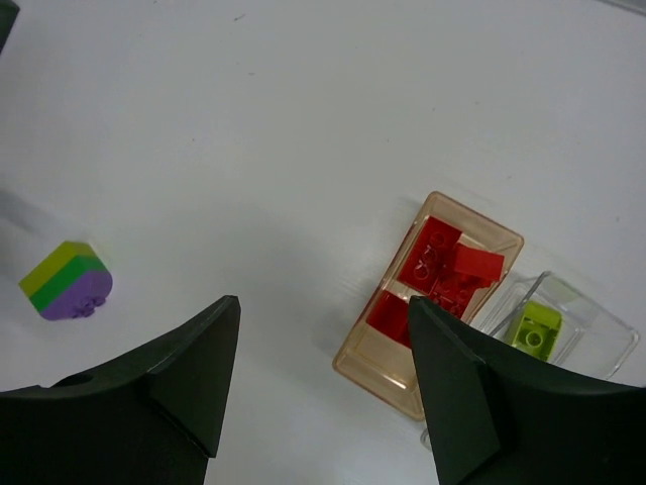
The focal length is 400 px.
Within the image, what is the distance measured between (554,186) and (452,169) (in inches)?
3.66

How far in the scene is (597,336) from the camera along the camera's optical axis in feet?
1.124

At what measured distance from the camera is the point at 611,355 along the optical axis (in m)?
0.340

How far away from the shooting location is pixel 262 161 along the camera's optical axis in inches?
15.70

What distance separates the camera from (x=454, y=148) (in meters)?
0.377

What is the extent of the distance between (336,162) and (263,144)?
0.077 m

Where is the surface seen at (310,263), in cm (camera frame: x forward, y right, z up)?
(38.1, -1.9, -1.5)

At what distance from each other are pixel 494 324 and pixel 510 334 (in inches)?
0.67

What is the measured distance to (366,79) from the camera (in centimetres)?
39.6

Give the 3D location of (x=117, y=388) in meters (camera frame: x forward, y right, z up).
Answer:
(0.065, -0.035, -0.023)

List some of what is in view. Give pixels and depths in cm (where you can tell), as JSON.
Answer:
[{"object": "clear container", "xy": [626, 349]}, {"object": "translucent peach-orange container", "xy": [353, 366], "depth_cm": 36.4}]

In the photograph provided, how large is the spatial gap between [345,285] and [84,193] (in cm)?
29.5

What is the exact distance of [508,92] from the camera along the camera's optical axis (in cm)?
37.8

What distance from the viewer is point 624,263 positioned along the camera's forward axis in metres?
0.347

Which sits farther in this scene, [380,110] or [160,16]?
[160,16]

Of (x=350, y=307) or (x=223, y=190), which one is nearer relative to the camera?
(x=350, y=307)

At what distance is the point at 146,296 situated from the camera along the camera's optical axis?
397mm
